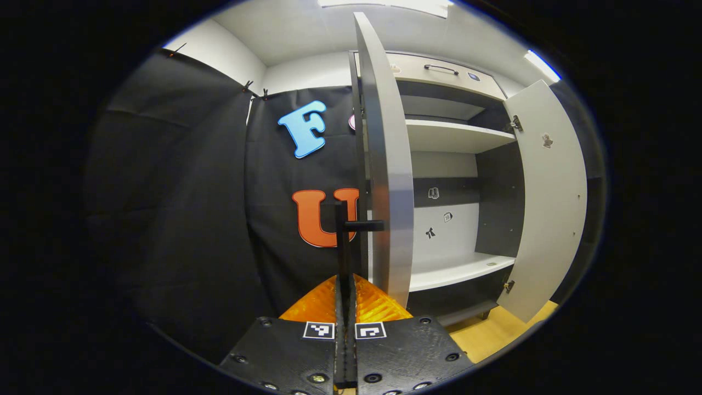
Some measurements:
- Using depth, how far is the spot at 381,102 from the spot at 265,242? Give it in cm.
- 82.9 cm
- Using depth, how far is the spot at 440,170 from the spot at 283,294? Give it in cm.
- 98.8 cm
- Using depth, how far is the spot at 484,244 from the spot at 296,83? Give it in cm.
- 156.3 cm
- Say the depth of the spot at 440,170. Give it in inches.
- 23.4 in
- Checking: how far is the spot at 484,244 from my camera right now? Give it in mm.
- 526 mm
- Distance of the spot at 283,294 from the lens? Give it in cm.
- 75.2 cm
